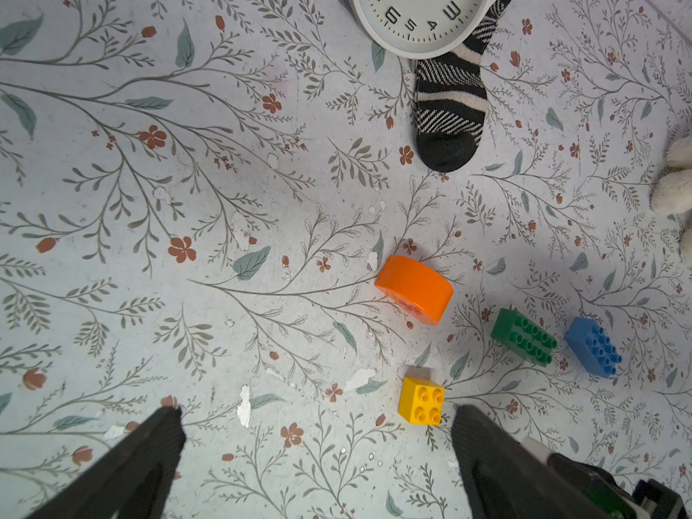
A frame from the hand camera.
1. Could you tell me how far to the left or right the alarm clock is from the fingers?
right 7.5cm
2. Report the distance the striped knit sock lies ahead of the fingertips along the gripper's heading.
23.5cm
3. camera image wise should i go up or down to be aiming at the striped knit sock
up
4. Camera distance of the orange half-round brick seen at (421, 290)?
23.2cm
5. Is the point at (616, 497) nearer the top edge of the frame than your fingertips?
no
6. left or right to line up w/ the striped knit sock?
right
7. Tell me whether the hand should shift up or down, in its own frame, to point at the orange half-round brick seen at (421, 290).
down
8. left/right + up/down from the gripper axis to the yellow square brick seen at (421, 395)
right 8.3cm, down 12.5cm
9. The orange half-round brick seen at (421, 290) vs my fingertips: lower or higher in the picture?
higher
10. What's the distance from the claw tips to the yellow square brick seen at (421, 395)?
18.7cm
